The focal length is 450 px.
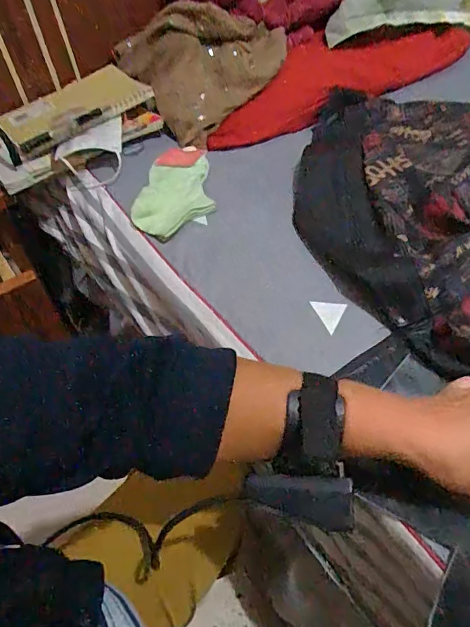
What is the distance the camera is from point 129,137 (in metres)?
0.641

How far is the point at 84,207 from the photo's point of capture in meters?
0.596

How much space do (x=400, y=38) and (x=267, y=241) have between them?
57.0 centimetres

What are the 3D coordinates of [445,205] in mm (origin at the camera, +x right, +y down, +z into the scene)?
(240, -123, 515)

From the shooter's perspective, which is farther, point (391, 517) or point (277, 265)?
point (277, 265)

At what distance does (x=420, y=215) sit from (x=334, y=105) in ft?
0.913

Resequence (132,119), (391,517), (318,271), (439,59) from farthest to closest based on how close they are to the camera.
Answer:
(439,59) > (132,119) > (318,271) > (391,517)

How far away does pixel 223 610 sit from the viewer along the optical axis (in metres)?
0.715

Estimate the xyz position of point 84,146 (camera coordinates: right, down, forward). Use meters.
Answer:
(-0.197, -0.219, 0.592)

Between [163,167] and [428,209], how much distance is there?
13.56 inches

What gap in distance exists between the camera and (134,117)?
626mm

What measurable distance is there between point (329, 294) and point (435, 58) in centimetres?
64.4

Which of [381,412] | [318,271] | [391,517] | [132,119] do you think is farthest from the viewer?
[132,119]

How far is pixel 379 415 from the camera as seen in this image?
28.4 centimetres

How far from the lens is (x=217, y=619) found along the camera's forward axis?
70.9 centimetres

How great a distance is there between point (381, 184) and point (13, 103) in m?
0.519

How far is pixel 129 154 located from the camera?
65.7 centimetres

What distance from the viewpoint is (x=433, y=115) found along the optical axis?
0.697 meters

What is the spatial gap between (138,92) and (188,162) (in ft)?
0.362

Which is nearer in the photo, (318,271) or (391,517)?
(391,517)

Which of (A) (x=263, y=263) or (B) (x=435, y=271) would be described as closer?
(B) (x=435, y=271)

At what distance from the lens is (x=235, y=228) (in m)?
0.542

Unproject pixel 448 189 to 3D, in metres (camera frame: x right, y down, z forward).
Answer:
(0.247, -0.143, 0.523)
